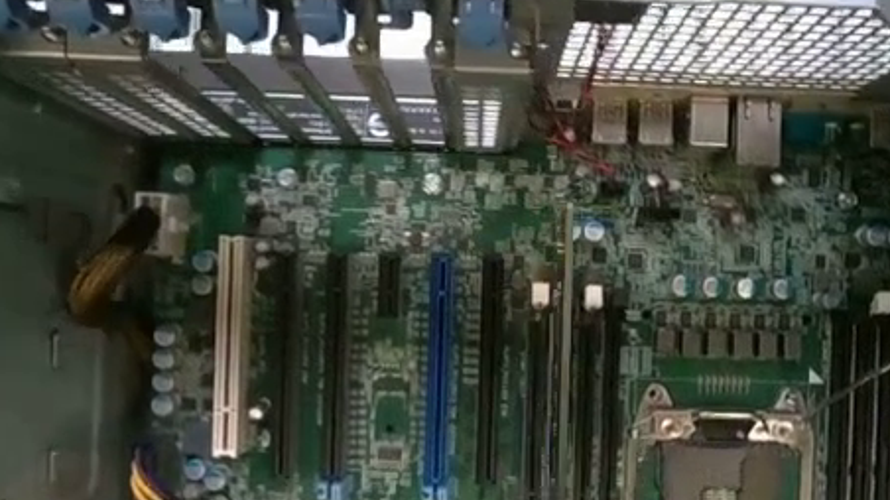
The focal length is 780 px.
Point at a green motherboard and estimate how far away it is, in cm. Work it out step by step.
Pixel: (396, 443)
Edge pixels: (152, 407), (828, 368)
Apparent size = √((828 - 152)² + (407 - 368)²) = 677 px
True size ≈ 27.2 cm
Depth = focal length × true size / apparent size = 780 × 27.2 / 677 = 31.3 cm
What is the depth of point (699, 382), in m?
0.32
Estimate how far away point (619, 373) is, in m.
0.31
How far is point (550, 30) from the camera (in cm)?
22.7
